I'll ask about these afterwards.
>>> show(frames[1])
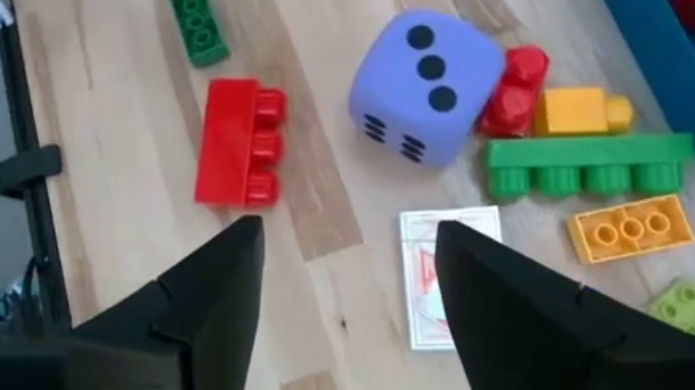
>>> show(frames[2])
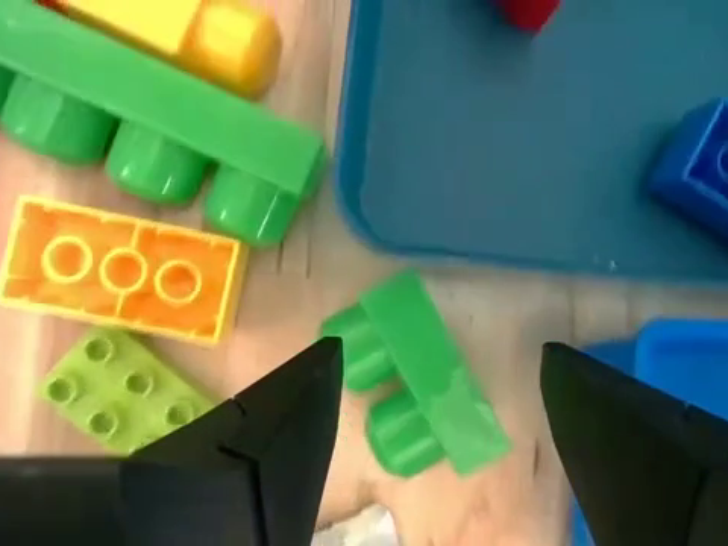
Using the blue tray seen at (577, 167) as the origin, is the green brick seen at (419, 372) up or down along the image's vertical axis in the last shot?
down
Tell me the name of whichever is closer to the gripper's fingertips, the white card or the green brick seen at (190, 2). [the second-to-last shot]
white card
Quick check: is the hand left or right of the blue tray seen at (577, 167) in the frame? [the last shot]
left
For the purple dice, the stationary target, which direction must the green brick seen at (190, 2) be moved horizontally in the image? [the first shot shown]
right
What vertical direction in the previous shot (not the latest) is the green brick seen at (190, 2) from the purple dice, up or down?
up
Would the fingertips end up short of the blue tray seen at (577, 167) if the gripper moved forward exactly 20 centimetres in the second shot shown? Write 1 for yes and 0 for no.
0
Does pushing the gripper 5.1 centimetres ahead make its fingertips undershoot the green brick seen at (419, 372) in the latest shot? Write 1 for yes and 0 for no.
0
